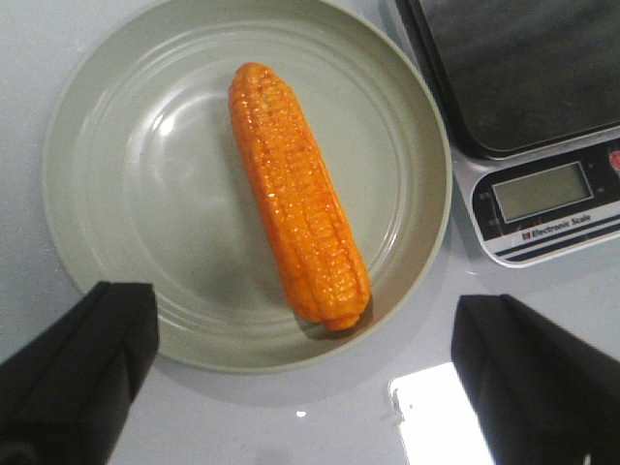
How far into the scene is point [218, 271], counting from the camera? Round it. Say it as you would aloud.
twenty-four centimetres

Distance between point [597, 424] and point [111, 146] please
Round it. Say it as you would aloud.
twenty-four centimetres

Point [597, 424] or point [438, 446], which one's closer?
point [597, 424]

